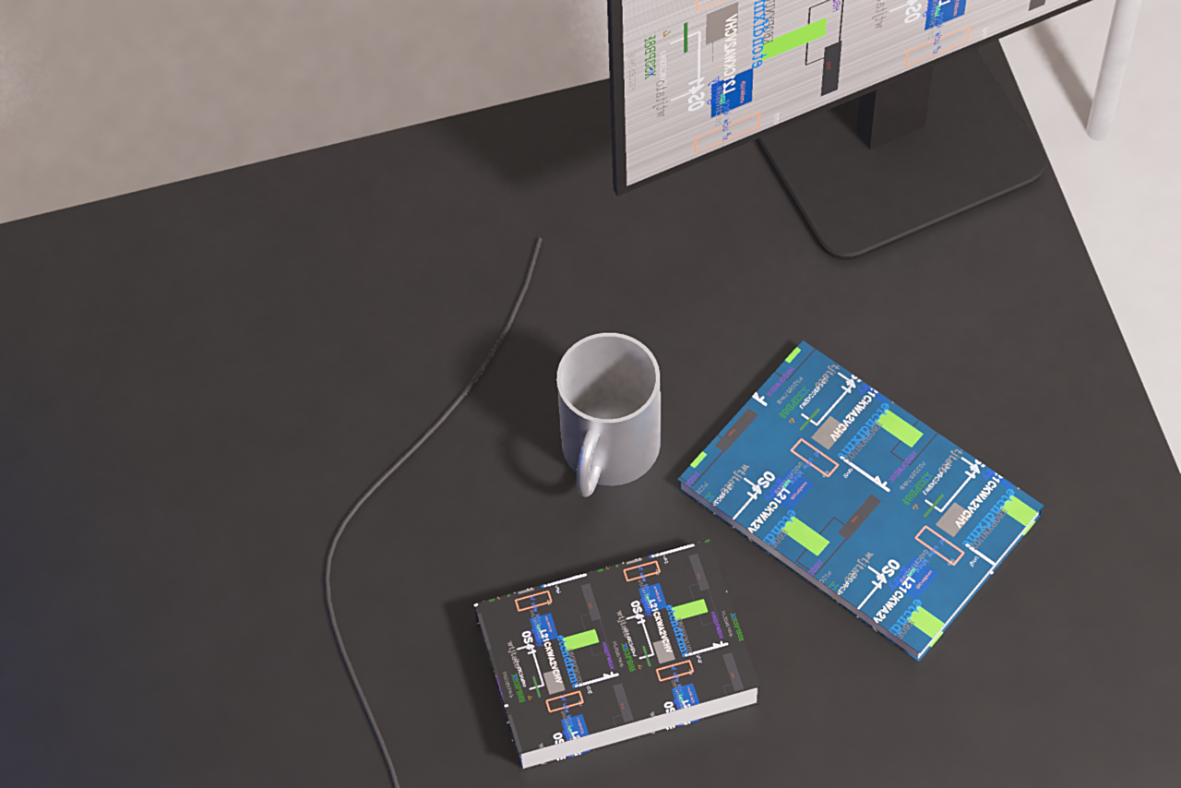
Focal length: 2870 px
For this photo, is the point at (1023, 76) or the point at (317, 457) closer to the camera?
the point at (317, 457)
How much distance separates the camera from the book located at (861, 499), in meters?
2.35 m
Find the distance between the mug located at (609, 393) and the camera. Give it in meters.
2.41 m
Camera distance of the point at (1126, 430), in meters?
2.40 m
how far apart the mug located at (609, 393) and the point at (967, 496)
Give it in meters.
0.31 m
